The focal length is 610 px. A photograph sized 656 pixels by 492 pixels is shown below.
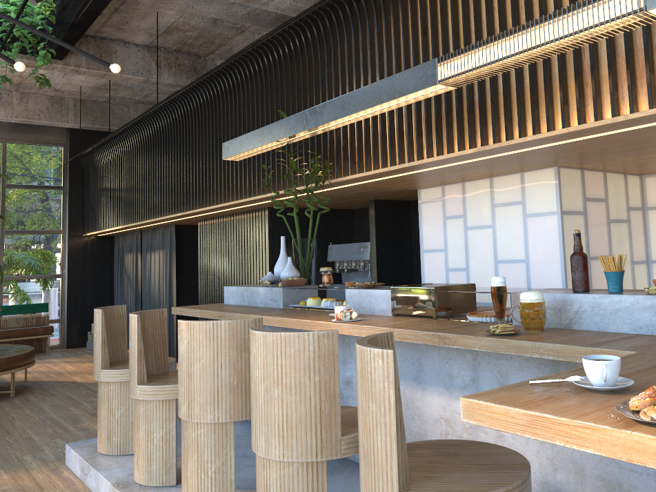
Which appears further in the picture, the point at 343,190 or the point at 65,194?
the point at 65,194

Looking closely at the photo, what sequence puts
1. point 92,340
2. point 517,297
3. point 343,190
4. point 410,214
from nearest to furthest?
point 517,297, point 343,190, point 410,214, point 92,340

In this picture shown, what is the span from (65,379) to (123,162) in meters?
3.44

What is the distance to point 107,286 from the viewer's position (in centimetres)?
1217

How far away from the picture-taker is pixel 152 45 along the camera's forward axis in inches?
337

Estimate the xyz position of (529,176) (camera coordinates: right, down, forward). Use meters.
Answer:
(1.58, -0.54, 4.67)

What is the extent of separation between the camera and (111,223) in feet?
34.5

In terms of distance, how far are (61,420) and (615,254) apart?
5237 mm

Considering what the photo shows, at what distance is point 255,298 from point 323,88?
73.6 inches

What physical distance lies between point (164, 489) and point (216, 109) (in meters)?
4.54

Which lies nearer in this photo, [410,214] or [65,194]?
[410,214]

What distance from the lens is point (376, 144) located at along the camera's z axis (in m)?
4.67

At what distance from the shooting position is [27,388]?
26.1 feet

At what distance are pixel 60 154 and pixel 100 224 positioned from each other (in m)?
1.92

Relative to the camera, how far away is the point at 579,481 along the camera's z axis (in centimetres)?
257

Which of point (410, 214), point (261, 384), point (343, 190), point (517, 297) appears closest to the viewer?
point (261, 384)

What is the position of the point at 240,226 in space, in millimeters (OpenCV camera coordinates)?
(-1073, -246, 7734)

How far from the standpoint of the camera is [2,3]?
742cm

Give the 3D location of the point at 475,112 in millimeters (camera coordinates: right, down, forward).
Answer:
(955, -867, 3856)

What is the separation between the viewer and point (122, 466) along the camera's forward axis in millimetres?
4159

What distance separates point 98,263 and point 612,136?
34.8 feet

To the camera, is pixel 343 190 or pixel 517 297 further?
pixel 343 190

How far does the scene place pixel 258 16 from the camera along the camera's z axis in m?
7.55
